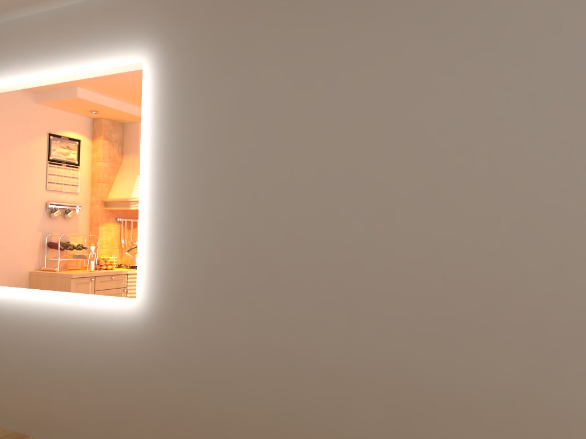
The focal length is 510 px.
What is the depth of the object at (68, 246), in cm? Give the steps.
Edges: (59, 246), (80, 246)
Real span ≈ 22.8 cm
Span in pixels = 80 − 59 = 21 px
Depth = focal length × real span ÷ span in pixels = 510 × 22.8 ÷ 21 = 553.7 cm
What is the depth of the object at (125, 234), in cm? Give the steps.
Edges: (125, 219), (125, 246)
Real span ≈ 32.8 cm
Span in pixels = 246 − 219 = 27 px
Depth = focal length × real span ÷ span in pixels = 510 × 32.8 ÷ 27 = 619.6 cm
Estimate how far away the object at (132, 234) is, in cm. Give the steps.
Edges: (133, 220), (131, 246)
Real span ≈ 32.7 cm
Span in pixels = √((133 − 131)² + (246 − 220)²) = 26 px
Depth = focal length × real span ÷ span in pixels = 510 × 32.7 ÷ 26 = 641.4 cm
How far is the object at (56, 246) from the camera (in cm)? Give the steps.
Edges: (47, 244), (67, 247)
Real span ≈ 21.7 cm
Span in pixels = √((67 − 47)² + (247 − 244)²) = 20 px
Depth = focal length × real span ÷ span in pixels = 510 × 21.7 ÷ 20 = 553.4 cm
